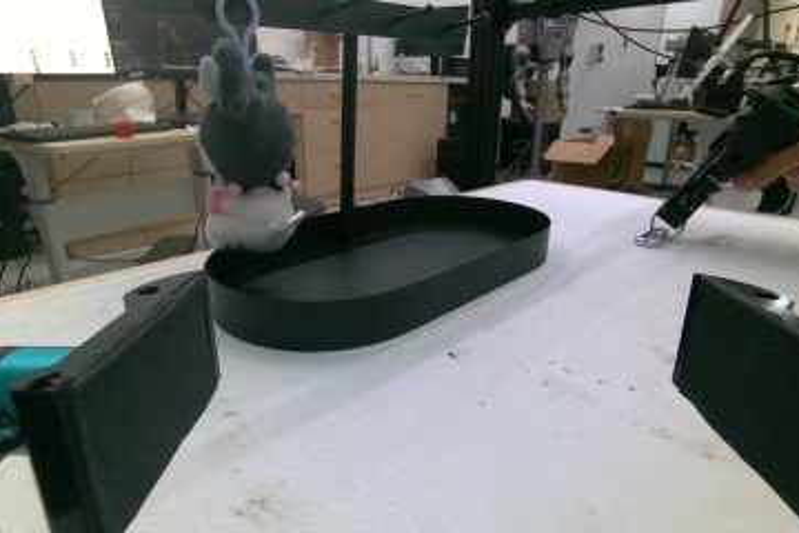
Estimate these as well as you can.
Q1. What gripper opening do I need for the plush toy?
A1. roughly 2.2 in

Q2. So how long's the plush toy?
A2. roughly 4.7 in

